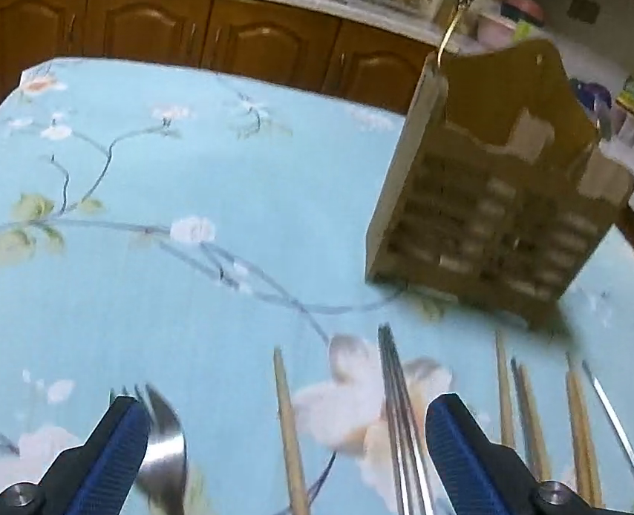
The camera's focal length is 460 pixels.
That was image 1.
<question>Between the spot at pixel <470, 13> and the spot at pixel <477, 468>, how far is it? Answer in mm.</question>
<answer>1649 millimeters or so.</answer>
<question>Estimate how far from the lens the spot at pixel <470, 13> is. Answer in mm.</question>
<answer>About 1392 millimeters from the camera.</answer>
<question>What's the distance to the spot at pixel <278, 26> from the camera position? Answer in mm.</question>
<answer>1088 millimeters.</answer>
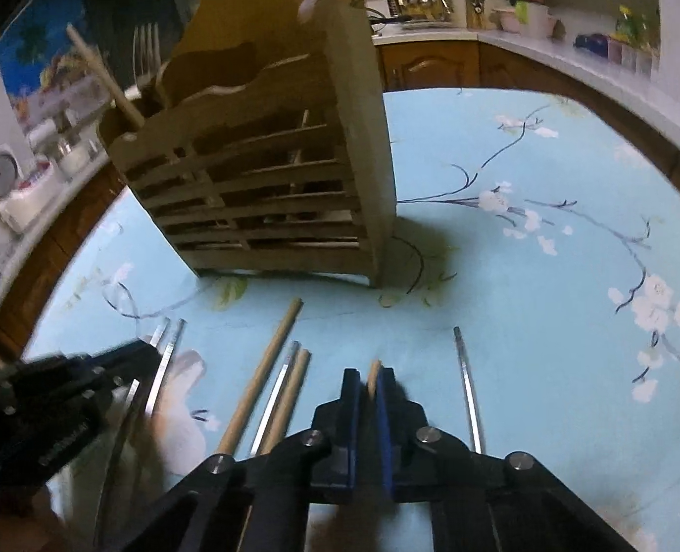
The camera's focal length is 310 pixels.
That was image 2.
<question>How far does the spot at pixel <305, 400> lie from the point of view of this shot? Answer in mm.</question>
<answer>Maybe 122 millimeters.</answer>
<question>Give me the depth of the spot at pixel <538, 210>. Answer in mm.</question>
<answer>158 millimeters, roughly.</answer>
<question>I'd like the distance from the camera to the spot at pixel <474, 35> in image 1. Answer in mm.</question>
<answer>Its depth is about 1429 millimeters.</answer>
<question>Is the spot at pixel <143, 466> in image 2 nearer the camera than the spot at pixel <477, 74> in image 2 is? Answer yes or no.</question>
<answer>Yes</answer>
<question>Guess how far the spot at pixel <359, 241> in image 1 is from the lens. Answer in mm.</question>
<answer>Depth: 353 millimeters.</answer>
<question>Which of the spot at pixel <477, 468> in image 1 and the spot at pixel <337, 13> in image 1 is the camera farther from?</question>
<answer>Farther: the spot at pixel <337, 13> in image 1</answer>
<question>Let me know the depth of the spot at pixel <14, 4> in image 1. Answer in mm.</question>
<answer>About 934 millimeters from the camera.</answer>
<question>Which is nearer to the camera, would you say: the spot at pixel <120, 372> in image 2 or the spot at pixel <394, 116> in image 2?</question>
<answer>The spot at pixel <120, 372> in image 2, I think.</answer>
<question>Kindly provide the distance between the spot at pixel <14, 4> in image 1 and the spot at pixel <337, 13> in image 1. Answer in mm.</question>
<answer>I get 865 millimeters.</answer>
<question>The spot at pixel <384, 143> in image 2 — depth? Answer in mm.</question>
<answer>139 millimeters, roughly.</answer>
